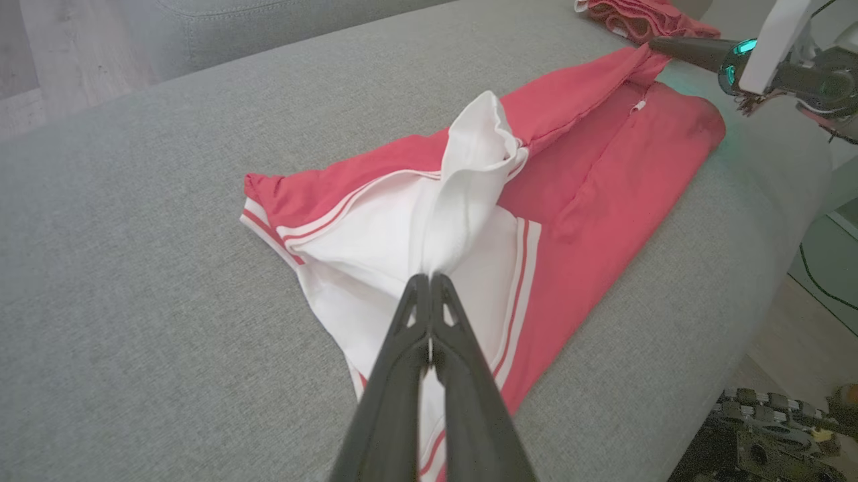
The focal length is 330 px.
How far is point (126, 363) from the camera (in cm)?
16.0
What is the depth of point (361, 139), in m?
0.25
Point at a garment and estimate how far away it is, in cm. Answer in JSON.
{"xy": [519, 201], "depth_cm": 23.3}
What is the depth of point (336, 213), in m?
0.19
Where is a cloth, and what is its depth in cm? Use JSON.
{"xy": [639, 19], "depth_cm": 37.5}
